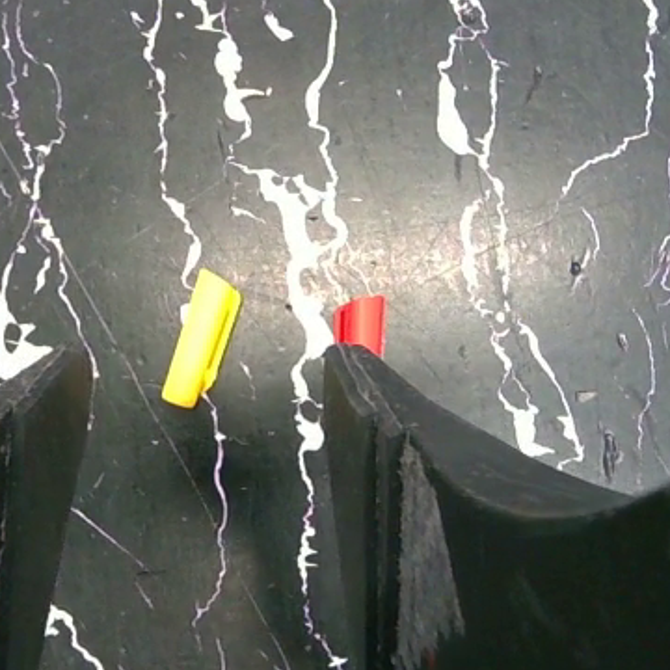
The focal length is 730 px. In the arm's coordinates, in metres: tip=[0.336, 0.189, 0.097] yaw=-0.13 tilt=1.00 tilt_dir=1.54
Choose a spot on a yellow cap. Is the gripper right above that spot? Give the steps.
Yellow cap: at (201, 337)
Going straight down, the gripper lands at: (250, 358)
Gap right in the picture ≈ -0.014 m
Gap up in the picture ≈ 0.006 m
Picture right, in the arm's axes = (cos(yaw), sin(yaw)) = (cos(-0.13), sin(-0.13)) = (0.992, -0.130)
Picture up, in the arm's axes = (-sin(yaw), cos(yaw)) = (0.130, 0.992)
Move = gap right * picture right + gap up * picture up = -0.014 * (0.992, -0.130) + 0.006 * (0.130, 0.992) = (-0.013, 0.008) m
Goal = tip + move = (0.336, 0.189) + (-0.013, 0.008) = (0.323, 0.197) m
Distance to move = sqrt((-0.013)^2 + 0.008^2) = 0.015 m
Lined up (within 0.02 m)? 0.015 < 0.02, so yes
